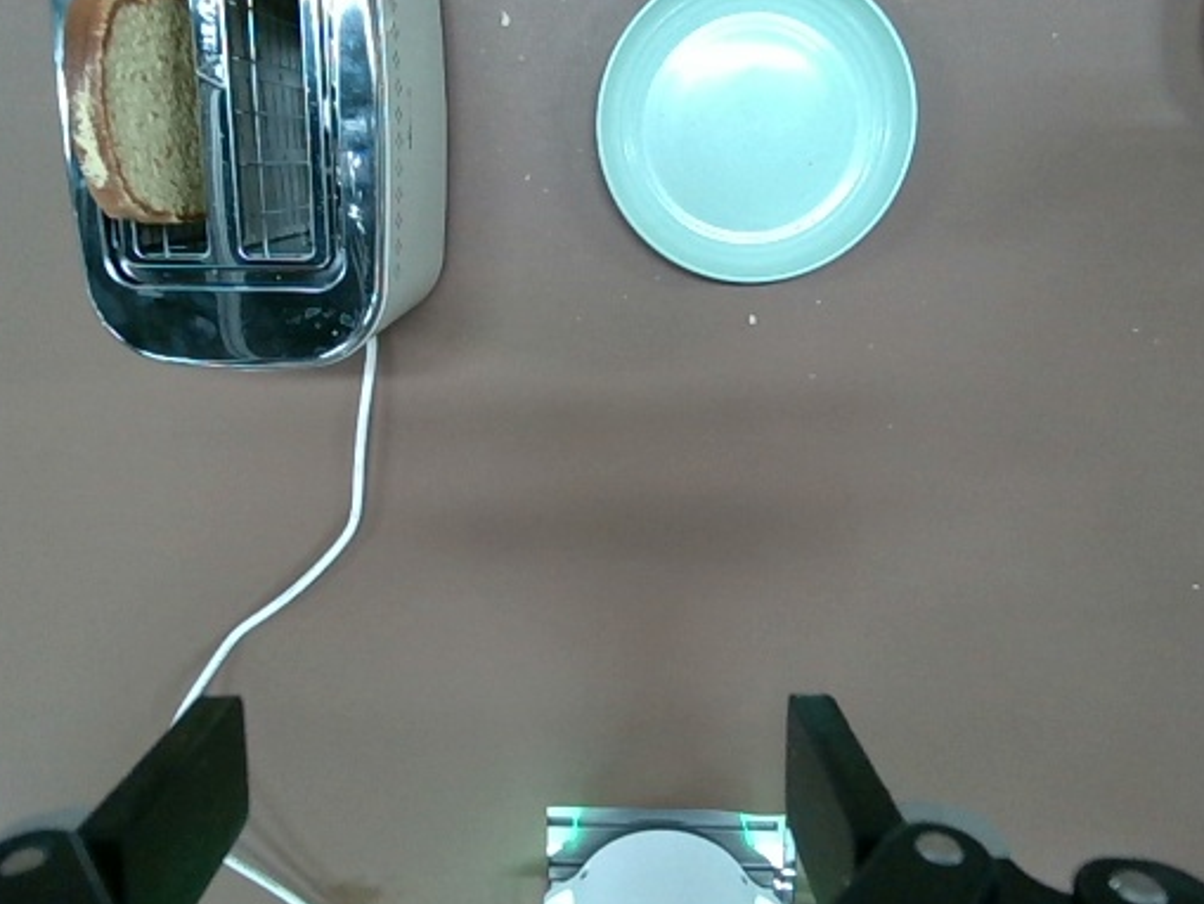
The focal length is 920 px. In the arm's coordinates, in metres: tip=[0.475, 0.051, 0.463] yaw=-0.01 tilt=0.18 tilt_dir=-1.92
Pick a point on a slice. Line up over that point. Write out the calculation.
Slice: at (131, 60)
Where the gripper would land: (602, 284)
Offset right in the image ≈ -0.199 m
Offset up in the image ≈ 0.135 m
Image right, in the arm's axes = (cos(yaw), sin(yaw)) = (cos(-0.01), sin(-0.01)) = (1.000, -0.010)
Image up, in the arm's axes = (-sin(yaw), cos(yaw)) = (0.010, 1.000)
Move = offset right × image right + offset up × image up = -0.199 × (1.000, -0.010) + 0.135 × (0.010, 1.000) = (-0.198, 0.137) m
New position = tip + move = (0.475, 0.051) + (-0.198, 0.137) = (0.277, 0.188) m
Distance to move = √((-0.198)² + 0.137²) = 0.241 m
Lined up to begin with (within 0.02 m)? 0.241 ≥ 0.02, so no
